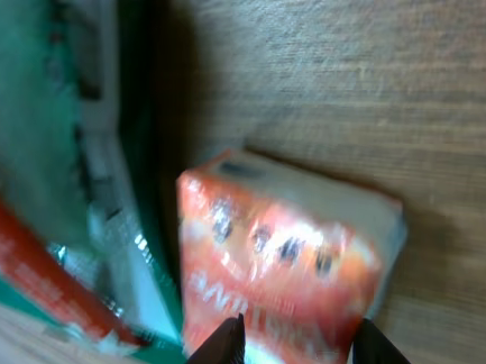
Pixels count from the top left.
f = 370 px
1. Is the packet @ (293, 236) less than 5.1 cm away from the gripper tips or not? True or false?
True.
